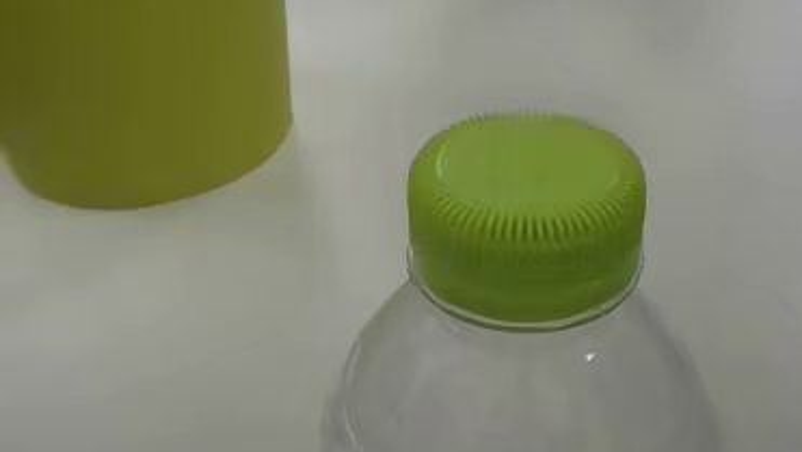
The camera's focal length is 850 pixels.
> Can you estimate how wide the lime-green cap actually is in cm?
The physical width of the lime-green cap comes out to 3.0 centimeters.
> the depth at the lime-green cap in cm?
The picture puts the lime-green cap at a depth of 10.1 centimeters.
